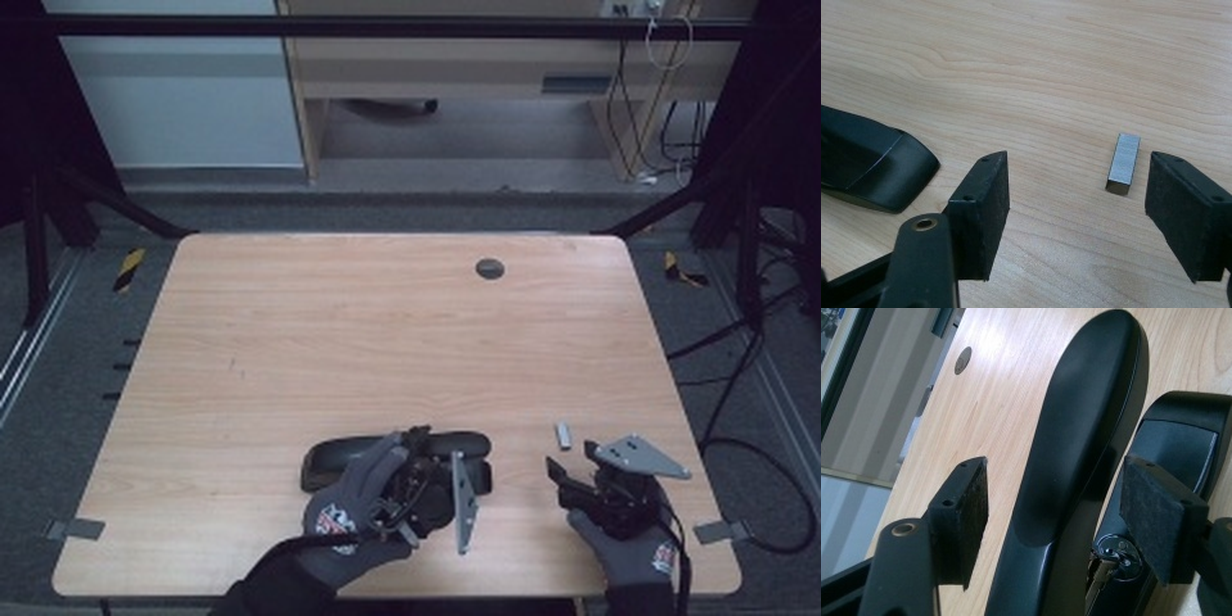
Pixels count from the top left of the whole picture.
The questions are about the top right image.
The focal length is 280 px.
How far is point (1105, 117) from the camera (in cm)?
19.4
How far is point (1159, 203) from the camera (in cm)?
9.4
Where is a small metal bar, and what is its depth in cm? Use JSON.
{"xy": [1123, 162], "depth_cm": 15.8}
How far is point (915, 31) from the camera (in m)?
0.278
